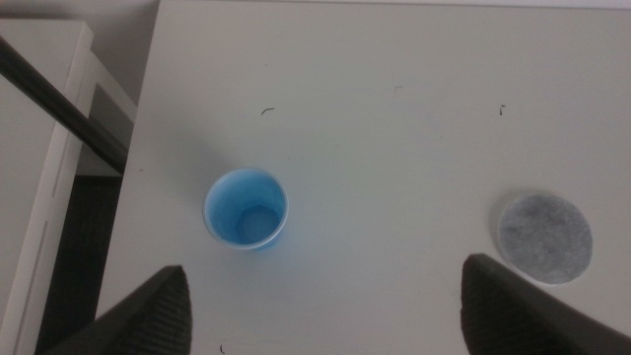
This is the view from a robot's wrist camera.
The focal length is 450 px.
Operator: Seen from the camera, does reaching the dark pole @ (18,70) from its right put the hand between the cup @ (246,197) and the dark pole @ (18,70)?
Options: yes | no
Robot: yes
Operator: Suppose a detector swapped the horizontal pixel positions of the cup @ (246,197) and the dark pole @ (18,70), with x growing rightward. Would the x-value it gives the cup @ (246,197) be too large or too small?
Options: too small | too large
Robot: too small
